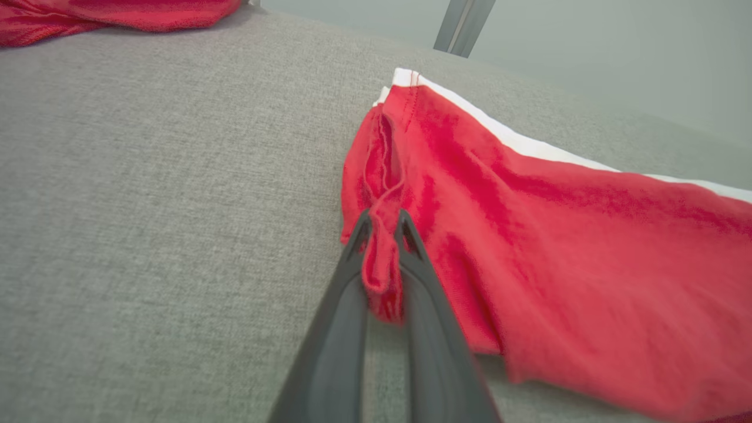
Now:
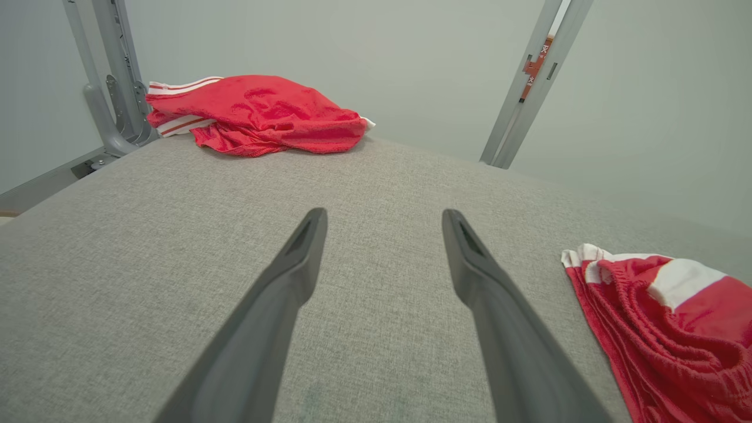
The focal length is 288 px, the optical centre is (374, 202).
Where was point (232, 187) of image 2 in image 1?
out of view
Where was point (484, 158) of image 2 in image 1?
[439, 44]
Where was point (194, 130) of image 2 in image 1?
out of view
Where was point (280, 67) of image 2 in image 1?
out of view
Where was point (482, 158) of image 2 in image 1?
[436, 45]
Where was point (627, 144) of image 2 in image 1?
[602, 28]
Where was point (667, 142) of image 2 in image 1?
[645, 26]
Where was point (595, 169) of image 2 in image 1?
[562, 61]
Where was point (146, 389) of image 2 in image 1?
out of view
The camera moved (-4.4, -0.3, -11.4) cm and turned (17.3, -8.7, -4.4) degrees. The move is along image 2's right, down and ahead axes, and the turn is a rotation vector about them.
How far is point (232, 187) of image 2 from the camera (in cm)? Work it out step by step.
Same point in image 1: out of view, so can't triangulate
Depth by eye ~ 28.1 cm
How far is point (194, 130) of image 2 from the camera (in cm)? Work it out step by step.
Same point in image 1: out of view, so can't triangulate
Depth by eye ~ 34.5 cm
